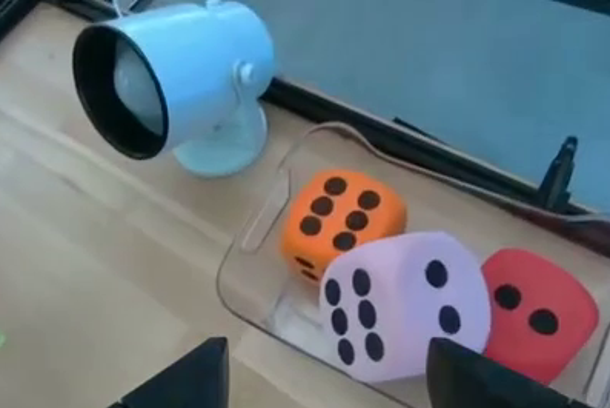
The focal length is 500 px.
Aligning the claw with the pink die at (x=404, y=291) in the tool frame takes 5.6 cm to the right and 5.2 cm down.
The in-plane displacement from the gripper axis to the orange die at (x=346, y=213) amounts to 3.3 cm to the right and 3.2 cm down.
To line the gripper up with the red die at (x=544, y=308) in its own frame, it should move 16.1 cm to the right and 8.0 cm down.
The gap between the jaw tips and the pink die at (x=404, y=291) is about 18.4 cm.
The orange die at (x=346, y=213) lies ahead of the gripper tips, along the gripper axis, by 27.8 cm.
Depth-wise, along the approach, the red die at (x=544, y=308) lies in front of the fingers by 20.8 cm.
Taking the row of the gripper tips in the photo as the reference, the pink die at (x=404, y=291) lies above it.
